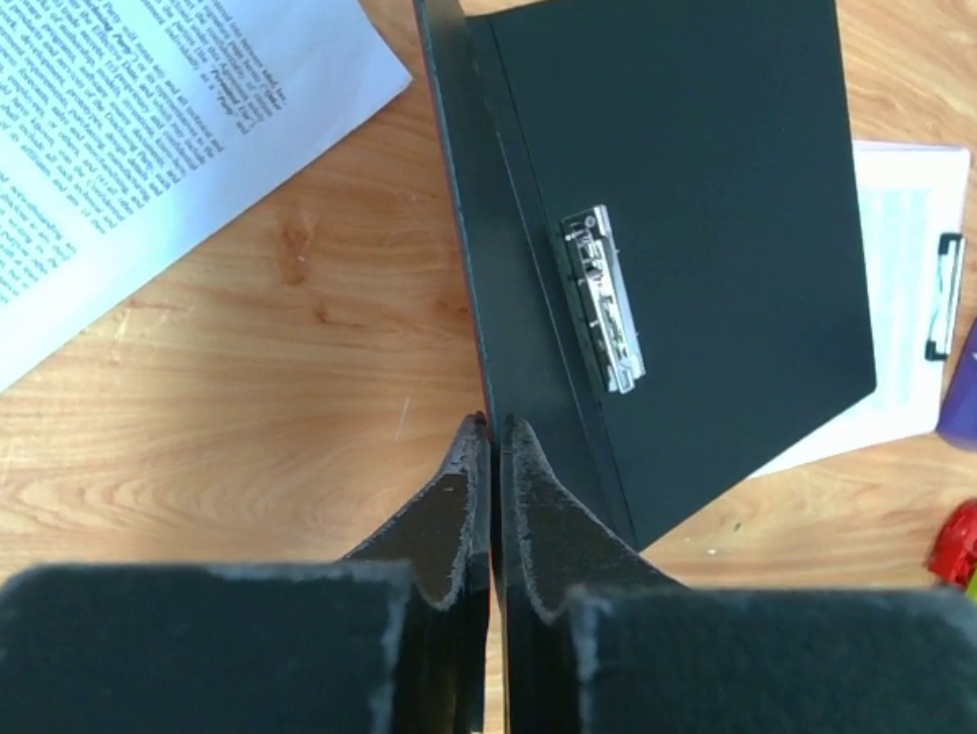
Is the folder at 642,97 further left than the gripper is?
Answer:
No.
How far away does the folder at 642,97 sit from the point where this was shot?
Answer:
36.6 centimetres.
